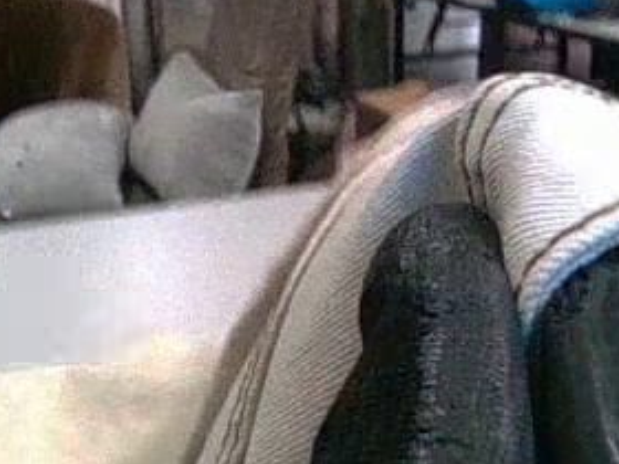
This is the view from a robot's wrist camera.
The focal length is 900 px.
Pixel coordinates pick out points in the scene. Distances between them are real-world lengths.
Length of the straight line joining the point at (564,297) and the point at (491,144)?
roughly 0.031 m

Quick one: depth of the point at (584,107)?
It's about 0.101 m away.

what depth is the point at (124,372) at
It's 0.415 m away.

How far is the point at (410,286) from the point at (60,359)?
Looks like 0.468 m.

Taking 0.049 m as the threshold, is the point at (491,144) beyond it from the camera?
yes

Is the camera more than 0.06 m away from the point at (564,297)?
yes

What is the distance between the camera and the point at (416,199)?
The point at (416,199) sits about 0.112 m away.

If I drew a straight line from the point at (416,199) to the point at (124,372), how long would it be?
Around 0.324 m, point to point.

